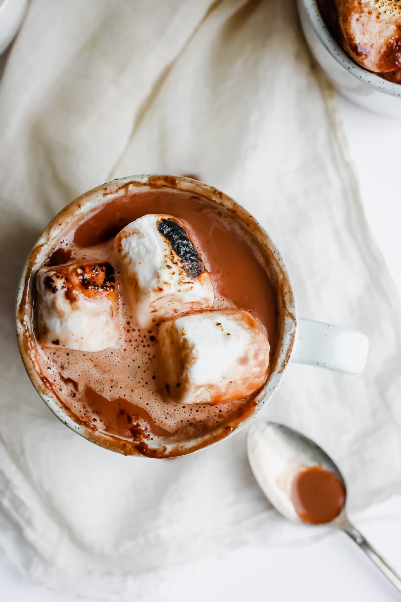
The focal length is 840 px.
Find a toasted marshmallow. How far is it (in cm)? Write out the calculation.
Pixel: (161, 269)
Edges: (138, 218), (181, 311)
Size in pixels = √((181 - 138)² + (311 - 218)²) = 102 px
Real size ≈ 3.3 cm
Distance = focal length × real size / size in pixels = 840 × 3.3 / 102 = 27.2 cm
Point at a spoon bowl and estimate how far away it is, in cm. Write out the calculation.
Pixel: (285, 465)
Edges: (254, 422), (337, 526)
Size in pixels = √((337 - 254)² + (526 - 422)²) = 133 px
Real size ≈ 5.3 cm
Distance = focal length × real size / size in pixels = 840 × 5.3 / 133 = 33.5 cm
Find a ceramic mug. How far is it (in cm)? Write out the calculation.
Pixel: (290, 326)
Edges: (26, 266), (365, 353)
Size in pixels = √((365 - 26)² + (353 - 266)²) = 350 px
Real size ≈ 11.6 cm
Distance = focal length × real size / size in pixels = 840 × 11.6 / 350 = 27.8 cm
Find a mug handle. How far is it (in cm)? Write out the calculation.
Pixel: (329, 346)
Edges: (295, 338), (367, 356)
Size in pixels = √((367 - 295)² + (356 - 338)²) = 74 px
Real size ≈ 2.5 cm
Distance = focal length × real size / size in pixels = 840 × 2.5 / 74 = 28.4 cm
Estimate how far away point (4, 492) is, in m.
0.325
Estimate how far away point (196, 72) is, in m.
0.330
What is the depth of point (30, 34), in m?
0.320
